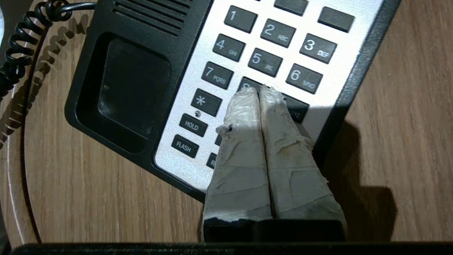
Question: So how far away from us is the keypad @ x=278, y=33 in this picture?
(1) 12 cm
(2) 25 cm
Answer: 1

